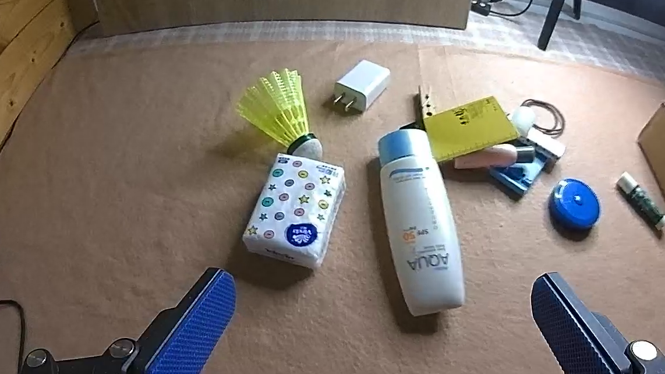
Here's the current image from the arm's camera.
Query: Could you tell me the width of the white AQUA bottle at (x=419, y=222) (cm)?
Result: Approx. 4.6 cm
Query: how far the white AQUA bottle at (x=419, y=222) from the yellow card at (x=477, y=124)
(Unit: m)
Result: Approx. 0.108 m
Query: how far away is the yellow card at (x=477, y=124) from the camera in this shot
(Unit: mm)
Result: Approx. 298 mm
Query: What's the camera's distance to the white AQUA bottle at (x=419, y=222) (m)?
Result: Approx. 0.241 m
